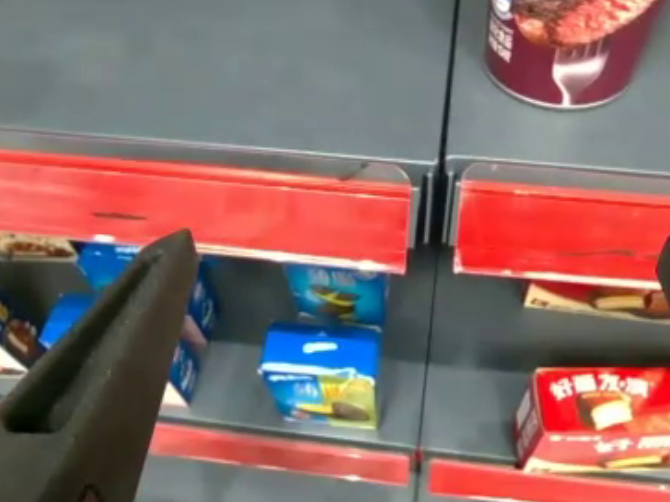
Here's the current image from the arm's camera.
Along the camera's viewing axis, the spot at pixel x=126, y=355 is 9 centimetres out.
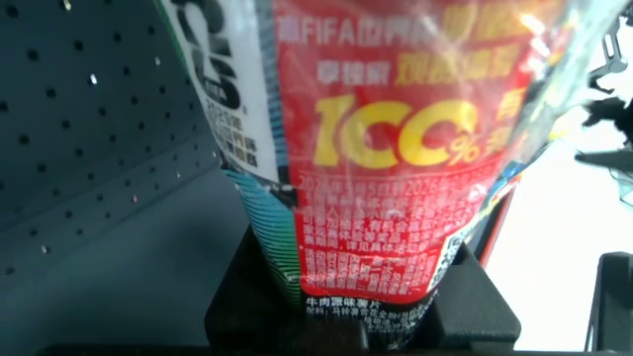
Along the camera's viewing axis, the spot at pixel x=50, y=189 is 23 centimetres out.
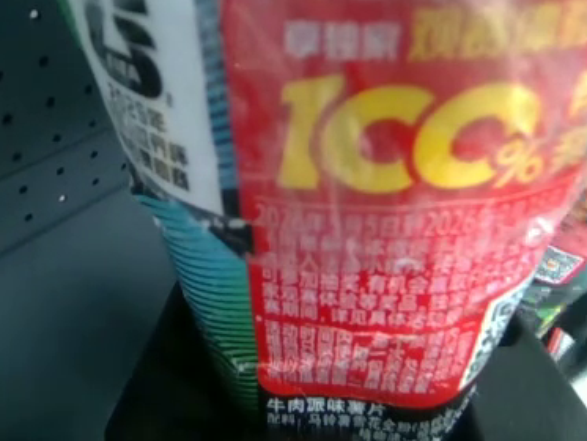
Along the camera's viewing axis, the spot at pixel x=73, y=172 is 32 centimetres out.
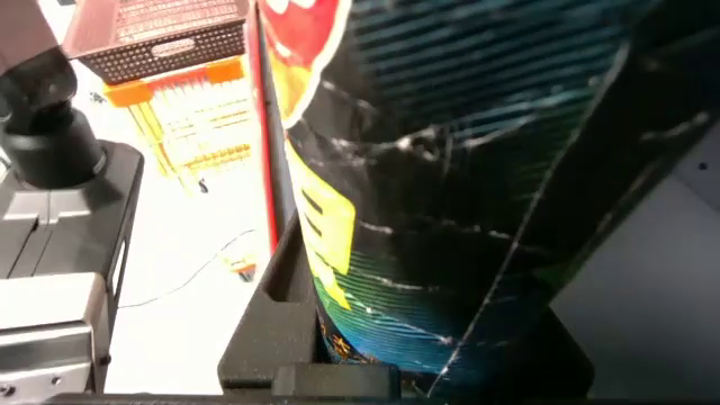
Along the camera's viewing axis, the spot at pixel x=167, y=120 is 140 centimetres out.
